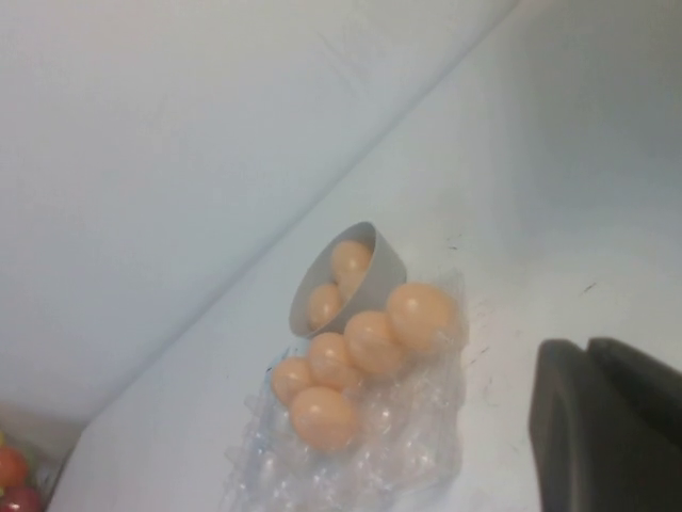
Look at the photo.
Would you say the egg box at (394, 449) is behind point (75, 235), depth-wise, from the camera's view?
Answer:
Nope.
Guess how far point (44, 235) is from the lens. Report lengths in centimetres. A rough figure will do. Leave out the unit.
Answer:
91
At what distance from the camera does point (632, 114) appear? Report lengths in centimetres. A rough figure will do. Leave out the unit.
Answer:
42
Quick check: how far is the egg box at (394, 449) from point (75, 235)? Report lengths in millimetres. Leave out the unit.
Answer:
648
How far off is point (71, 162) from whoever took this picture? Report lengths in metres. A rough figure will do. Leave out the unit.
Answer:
0.84
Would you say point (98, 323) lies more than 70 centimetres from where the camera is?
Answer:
Yep.
